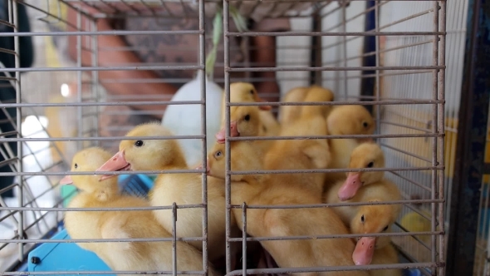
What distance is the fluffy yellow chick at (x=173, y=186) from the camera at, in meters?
About 0.490 m from the camera.

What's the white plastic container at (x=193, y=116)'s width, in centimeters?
I'd put it at 5.8 cm.

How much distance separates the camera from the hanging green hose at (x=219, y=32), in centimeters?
The depth is 67.1 cm.

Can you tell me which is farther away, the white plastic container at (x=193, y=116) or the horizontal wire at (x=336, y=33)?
It's the white plastic container.

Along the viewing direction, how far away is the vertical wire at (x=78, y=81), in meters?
The depth is 0.735 m.

